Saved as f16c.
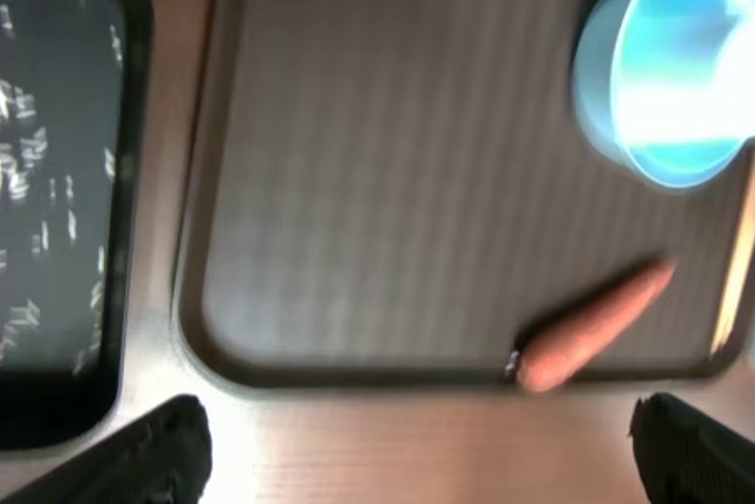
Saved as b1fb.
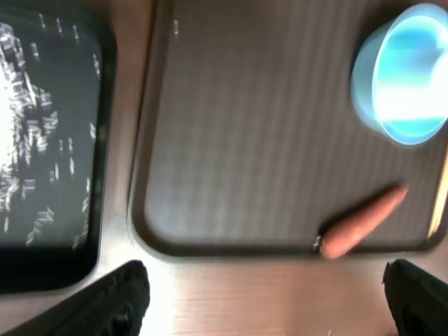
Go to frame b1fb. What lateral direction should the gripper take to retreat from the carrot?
left
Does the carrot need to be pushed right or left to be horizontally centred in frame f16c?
left
